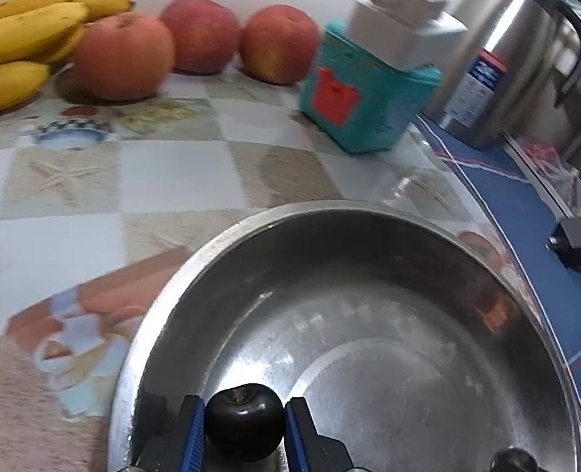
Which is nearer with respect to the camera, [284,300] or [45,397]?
[45,397]

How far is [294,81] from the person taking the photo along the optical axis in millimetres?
330

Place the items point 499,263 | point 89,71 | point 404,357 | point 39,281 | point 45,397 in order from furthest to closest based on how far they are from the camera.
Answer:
1. point 499,263
2. point 89,71
3. point 404,357
4. point 39,281
5. point 45,397

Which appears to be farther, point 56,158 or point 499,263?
point 499,263

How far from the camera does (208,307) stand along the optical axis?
135mm

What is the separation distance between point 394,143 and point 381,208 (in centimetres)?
13.9

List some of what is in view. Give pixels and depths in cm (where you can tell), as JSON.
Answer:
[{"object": "small dark round plum", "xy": [244, 423], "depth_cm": 10.4}, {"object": "steel thermos jug", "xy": [519, 57]}, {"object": "large round stainless-steel basin", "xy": [465, 270], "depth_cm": 19.7}, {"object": "teal box", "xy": [367, 106], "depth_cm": 25.2}]

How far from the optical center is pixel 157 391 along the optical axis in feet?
0.34

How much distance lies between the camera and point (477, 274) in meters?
0.20

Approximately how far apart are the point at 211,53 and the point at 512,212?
32.5 cm

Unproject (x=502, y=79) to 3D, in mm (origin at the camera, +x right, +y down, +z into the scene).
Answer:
(245, -190, 355)

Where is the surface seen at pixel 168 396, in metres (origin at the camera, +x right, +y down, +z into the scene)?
(-0.040, 0.052, 0.110)

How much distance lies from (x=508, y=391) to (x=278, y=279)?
15.2 cm

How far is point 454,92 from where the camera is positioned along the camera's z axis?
0.39 meters

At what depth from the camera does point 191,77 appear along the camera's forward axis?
293 millimetres

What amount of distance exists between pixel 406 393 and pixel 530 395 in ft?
0.29

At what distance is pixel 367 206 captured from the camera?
188 mm

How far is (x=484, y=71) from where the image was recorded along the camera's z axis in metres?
0.35
